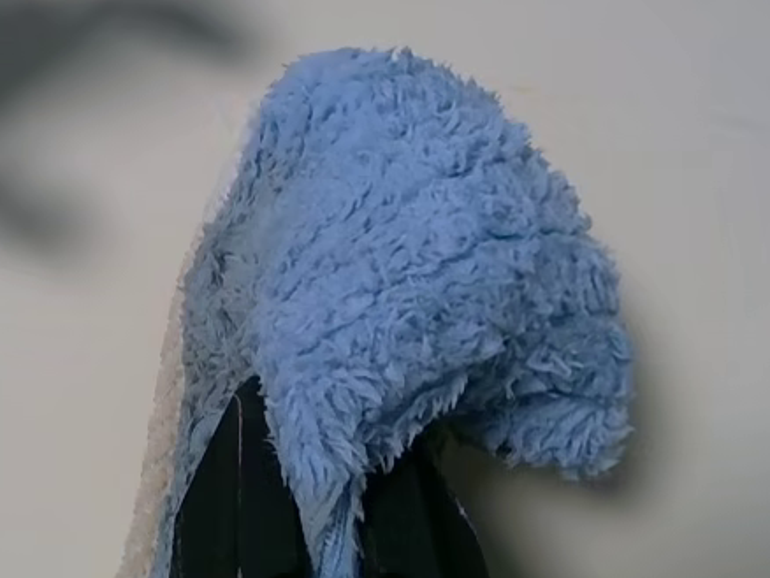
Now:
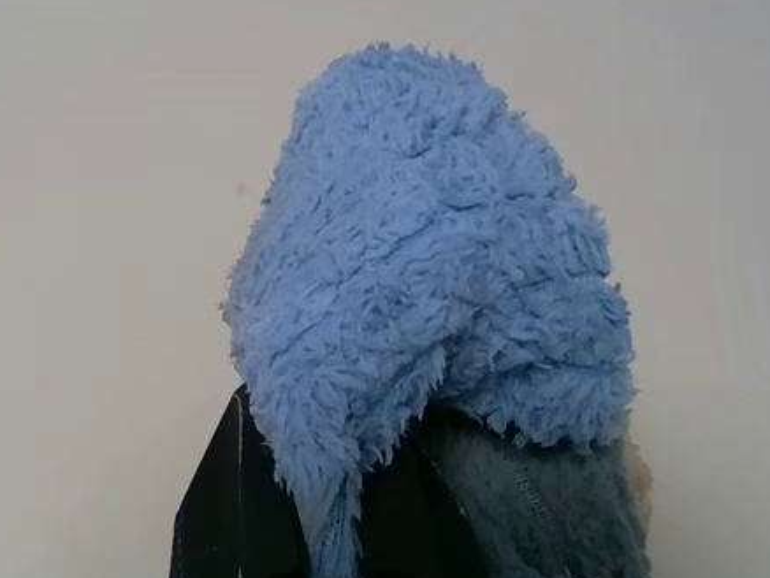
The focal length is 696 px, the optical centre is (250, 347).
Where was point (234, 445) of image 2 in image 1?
on the gripper
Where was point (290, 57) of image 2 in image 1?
out of view
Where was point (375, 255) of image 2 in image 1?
moved
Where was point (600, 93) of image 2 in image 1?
out of view
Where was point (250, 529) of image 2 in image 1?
on the gripper
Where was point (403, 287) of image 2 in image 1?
moved
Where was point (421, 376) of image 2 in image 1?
moved
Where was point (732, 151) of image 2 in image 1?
out of view
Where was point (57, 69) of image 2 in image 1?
out of view
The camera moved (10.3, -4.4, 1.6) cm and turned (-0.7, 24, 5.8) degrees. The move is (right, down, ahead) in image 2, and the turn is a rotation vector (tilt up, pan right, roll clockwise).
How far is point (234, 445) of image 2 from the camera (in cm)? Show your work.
In image 1: it moves with the camera, so can't triangulate
Depth by eye ≈ 9.8 cm
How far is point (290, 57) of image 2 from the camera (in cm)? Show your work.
In image 1: out of view, so can't triangulate
Depth by eye ≈ 16.7 cm
